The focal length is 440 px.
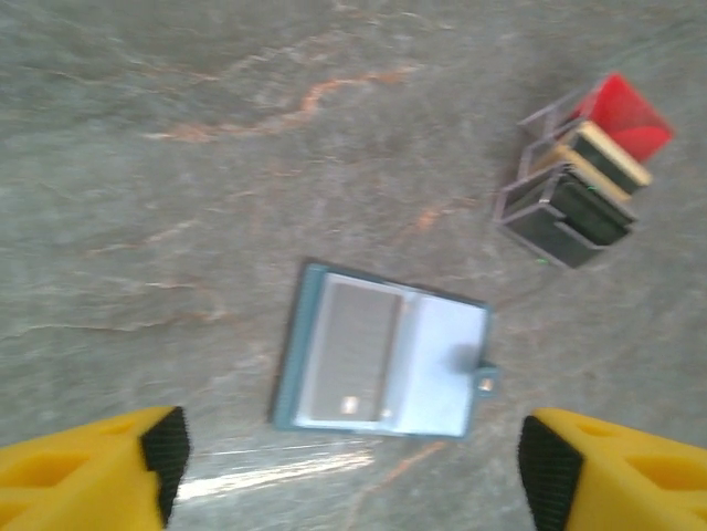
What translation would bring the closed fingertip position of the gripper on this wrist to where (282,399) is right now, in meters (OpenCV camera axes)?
(-0.041, 0.046, 0.169)

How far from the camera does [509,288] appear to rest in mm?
353

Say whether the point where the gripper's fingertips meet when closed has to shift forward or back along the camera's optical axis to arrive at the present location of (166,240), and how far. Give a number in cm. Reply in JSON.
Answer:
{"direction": "forward", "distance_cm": 14.1}

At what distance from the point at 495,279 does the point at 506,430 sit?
5.00 inches

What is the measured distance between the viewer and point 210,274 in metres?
0.246

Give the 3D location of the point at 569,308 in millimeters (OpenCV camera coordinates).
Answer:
(199, 37, 388)

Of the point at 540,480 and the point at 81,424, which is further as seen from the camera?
the point at 81,424

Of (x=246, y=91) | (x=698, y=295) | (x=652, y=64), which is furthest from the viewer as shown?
(x=698, y=295)

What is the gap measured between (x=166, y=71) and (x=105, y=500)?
8.86 inches

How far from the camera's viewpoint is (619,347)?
0.424 meters

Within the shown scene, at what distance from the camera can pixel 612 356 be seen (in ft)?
1.378

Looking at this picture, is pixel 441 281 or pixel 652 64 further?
pixel 652 64

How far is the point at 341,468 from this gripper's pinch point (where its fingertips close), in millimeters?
219

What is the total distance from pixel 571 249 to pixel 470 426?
0.531 feet

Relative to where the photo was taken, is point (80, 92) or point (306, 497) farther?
point (306, 497)

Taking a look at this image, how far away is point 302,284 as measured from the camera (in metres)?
0.270

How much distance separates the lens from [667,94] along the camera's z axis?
44.7 cm

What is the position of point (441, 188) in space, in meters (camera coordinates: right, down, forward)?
(0.068, -0.057, 0.318)

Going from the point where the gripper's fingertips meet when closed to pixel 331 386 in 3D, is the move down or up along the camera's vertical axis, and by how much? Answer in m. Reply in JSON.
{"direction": "down", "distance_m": 0.041}

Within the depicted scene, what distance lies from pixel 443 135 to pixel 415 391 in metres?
0.184

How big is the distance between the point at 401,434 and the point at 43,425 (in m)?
0.211

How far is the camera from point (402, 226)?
304mm

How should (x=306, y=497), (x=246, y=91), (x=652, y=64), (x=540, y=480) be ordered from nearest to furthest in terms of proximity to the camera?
1. (x=540, y=480)
2. (x=246, y=91)
3. (x=306, y=497)
4. (x=652, y=64)

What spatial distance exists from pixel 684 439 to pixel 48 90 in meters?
0.656

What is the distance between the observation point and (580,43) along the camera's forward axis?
38.2 centimetres

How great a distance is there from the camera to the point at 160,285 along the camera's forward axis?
0.234m

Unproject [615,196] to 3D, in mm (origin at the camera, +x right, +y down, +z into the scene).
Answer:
(200, -52, 323)
